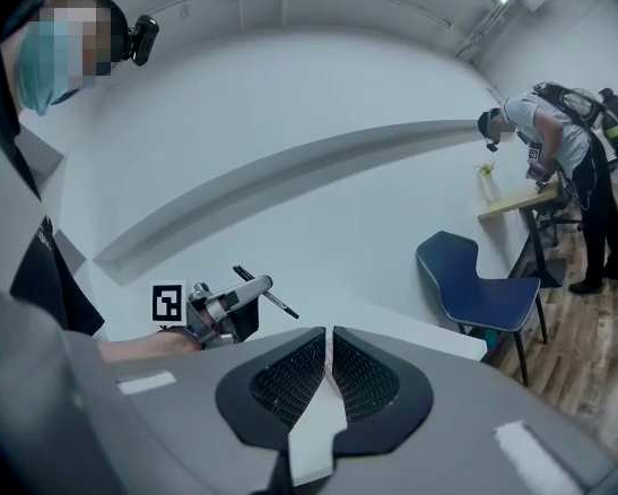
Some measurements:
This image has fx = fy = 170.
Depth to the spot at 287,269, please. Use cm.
Approximately 75.5 centimeters
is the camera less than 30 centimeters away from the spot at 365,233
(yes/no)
No
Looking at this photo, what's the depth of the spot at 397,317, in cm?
Approximately 42.4 centimeters
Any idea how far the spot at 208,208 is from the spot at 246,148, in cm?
Approximately 33.5 centimeters
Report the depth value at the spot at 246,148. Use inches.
Approximately 25.5 inches
